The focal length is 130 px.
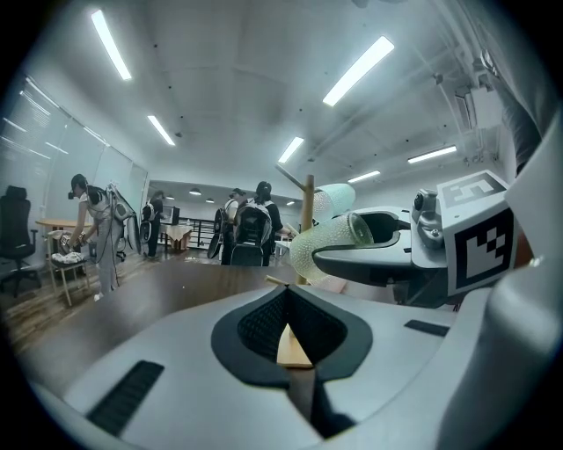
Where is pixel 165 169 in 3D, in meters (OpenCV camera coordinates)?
(-3.695, -1.676, 3.243)

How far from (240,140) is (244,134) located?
327 mm

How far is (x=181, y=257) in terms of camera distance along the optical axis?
268.5cm

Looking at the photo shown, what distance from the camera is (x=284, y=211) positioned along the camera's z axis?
249.01 inches

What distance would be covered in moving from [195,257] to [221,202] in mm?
2983

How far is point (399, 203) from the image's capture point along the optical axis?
11.912ft

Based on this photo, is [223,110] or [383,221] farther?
[223,110]

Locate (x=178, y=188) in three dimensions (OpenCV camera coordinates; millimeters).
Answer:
(-4233, -1360, 4499)

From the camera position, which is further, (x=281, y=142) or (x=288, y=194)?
(x=288, y=194)

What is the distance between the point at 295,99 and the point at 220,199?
4541 mm

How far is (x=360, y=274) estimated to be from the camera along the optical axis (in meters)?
0.103

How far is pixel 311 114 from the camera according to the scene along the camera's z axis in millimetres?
2500

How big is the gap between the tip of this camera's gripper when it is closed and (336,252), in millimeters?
51

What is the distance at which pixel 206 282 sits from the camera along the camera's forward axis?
441 mm

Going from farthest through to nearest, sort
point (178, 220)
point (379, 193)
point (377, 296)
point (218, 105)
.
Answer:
point (379, 193) → point (178, 220) → point (218, 105) → point (377, 296)

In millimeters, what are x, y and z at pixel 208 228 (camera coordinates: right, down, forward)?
(-2620, 246, 4315)

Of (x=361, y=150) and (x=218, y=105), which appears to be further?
(x=361, y=150)

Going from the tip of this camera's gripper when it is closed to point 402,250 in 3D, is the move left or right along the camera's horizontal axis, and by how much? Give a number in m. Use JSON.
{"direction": "right", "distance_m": 0.093}

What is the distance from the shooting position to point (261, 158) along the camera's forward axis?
446.0 centimetres

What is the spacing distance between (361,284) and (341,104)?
3.186 meters

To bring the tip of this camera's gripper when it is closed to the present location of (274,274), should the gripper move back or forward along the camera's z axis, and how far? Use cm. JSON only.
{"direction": "forward", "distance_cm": 52.7}

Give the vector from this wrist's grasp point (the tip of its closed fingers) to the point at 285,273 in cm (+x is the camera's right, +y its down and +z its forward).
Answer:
(0.7, 21.9, 55.8)

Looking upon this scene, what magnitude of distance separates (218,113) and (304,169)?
3.362 metres

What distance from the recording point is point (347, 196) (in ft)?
0.868

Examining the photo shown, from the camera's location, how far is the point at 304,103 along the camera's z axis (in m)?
2.218

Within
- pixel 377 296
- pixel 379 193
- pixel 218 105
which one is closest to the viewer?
pixel 377 296

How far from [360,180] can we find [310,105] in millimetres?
3614
